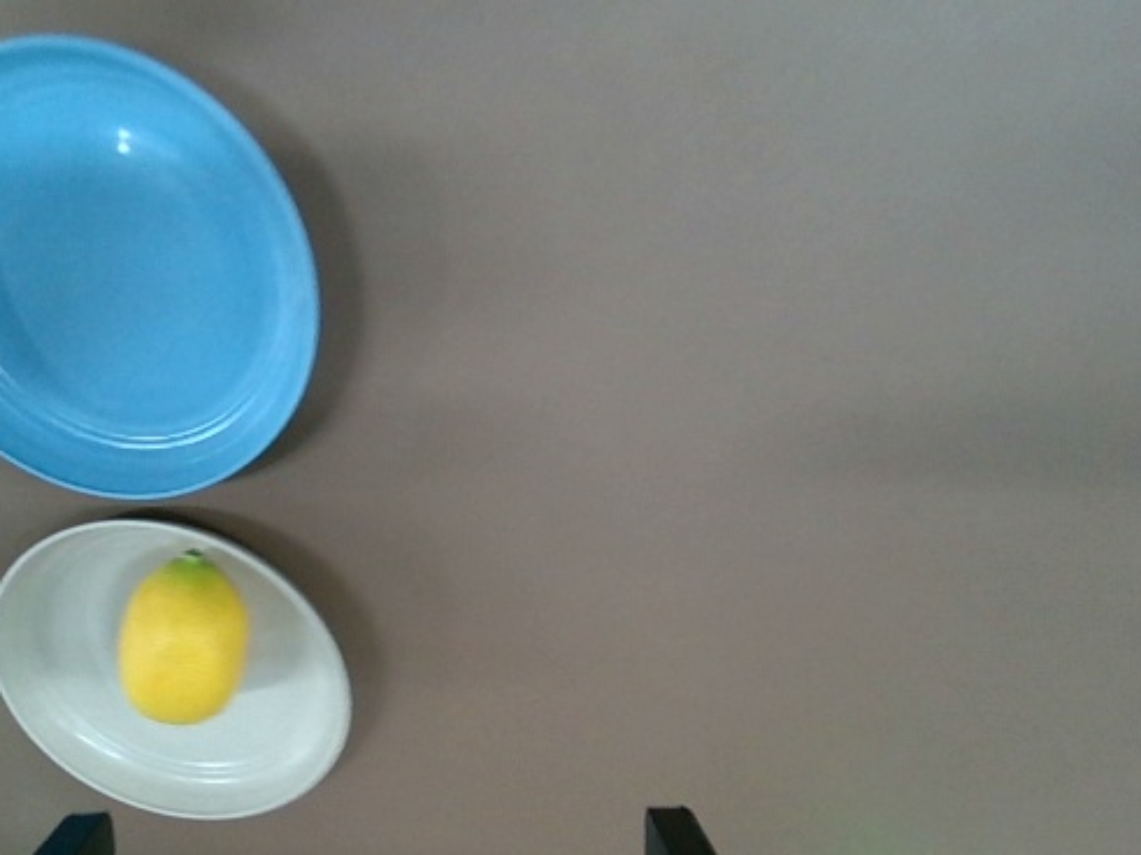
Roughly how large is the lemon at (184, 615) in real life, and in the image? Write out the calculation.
Actual size ≈ 8.2 cm
Endpoints: (184, 556), (184, 723)
Apparent size = 723 - 556 = 167 px
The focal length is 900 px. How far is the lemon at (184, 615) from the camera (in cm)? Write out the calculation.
Depth = focal length * actual size / apparent size = 900 * 8.2 / 167 = 44.2 cm
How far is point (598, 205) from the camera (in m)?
0.367
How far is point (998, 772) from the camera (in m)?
0.469
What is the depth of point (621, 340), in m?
0.390
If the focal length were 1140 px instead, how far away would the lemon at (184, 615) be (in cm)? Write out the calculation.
Depth = focal length * actual size / apparent size = 1140 * 8.2 / 167 = 56.0 cm
